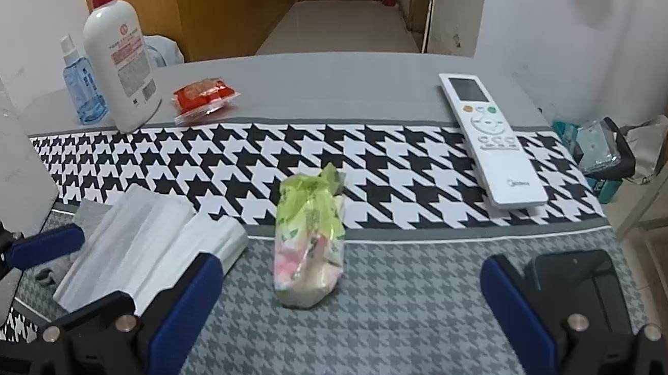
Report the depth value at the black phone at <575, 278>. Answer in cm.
15.6
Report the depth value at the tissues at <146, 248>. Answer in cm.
16.7
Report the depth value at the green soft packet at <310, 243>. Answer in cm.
16.4
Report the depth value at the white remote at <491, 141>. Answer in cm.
24.6
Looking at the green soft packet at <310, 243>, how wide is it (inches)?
1.5
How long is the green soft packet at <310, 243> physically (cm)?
7.8
